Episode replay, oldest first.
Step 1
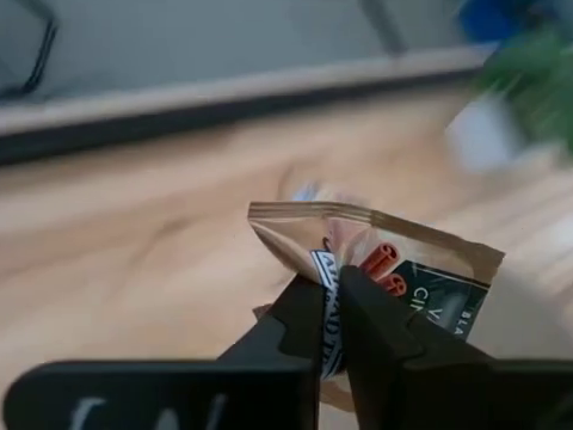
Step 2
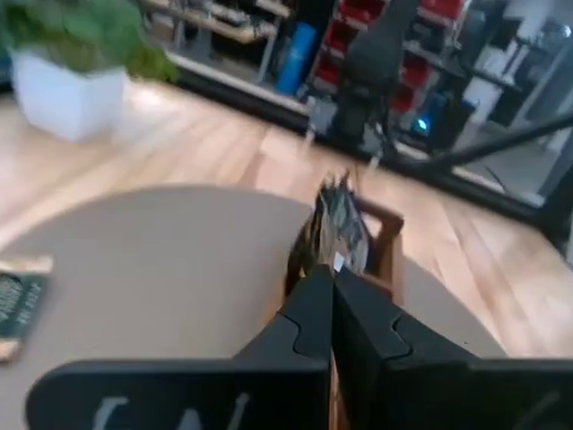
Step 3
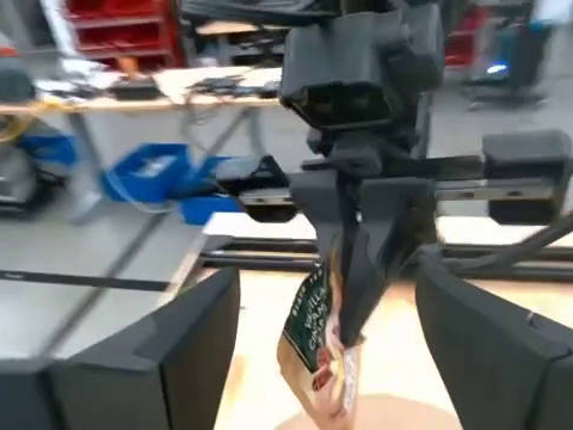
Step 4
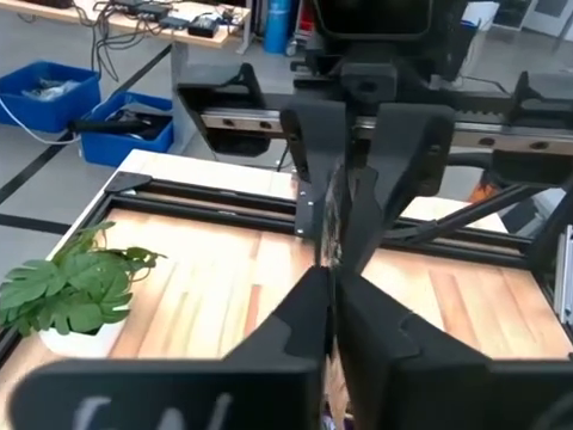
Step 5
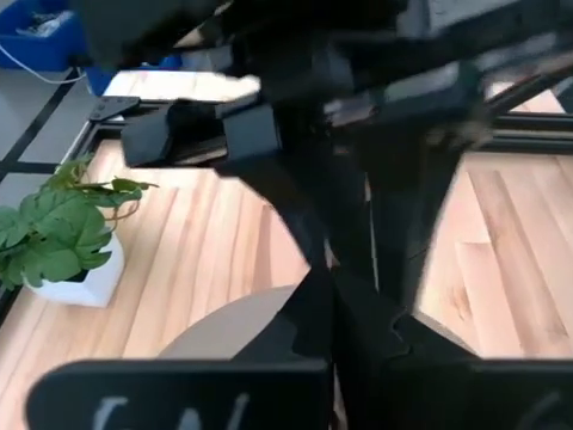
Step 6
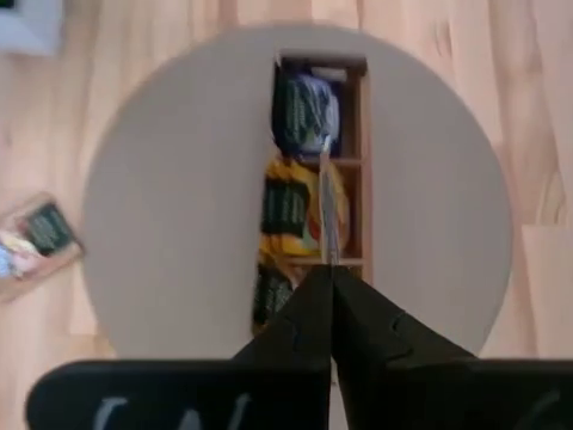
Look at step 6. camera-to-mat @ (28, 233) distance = 327mm
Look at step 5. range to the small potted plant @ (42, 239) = 312mm
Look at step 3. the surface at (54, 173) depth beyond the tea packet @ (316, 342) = 2765mm
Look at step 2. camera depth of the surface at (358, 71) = 545mm
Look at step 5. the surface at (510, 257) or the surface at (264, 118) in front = the surface at (264, 118)
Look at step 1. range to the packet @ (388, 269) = 107mm
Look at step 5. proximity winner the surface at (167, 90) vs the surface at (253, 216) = the surface at (253, 216)
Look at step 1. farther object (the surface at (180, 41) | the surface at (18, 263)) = the surface at (180, 41)
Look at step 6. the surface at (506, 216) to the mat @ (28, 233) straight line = 418mm
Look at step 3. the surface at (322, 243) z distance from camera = 194mm
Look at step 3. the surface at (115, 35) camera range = 4480mm
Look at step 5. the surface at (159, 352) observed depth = 372mm
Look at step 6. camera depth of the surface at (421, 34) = 382mm
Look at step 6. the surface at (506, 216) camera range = 344mm
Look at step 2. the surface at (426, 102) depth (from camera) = 4060mm
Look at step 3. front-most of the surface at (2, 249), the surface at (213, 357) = the surface at (213, 357)
